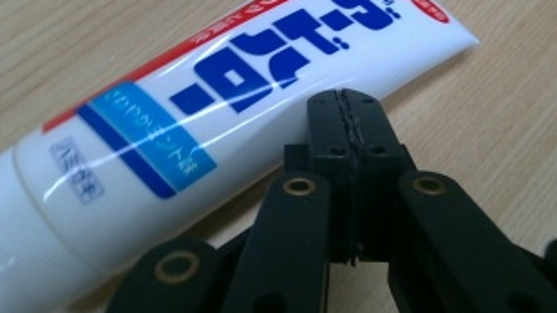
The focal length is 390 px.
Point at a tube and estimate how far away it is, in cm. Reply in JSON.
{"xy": [223, 102], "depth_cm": 10.8}
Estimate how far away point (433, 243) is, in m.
0.057
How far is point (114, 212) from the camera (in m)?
0.097
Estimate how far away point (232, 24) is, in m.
0.112
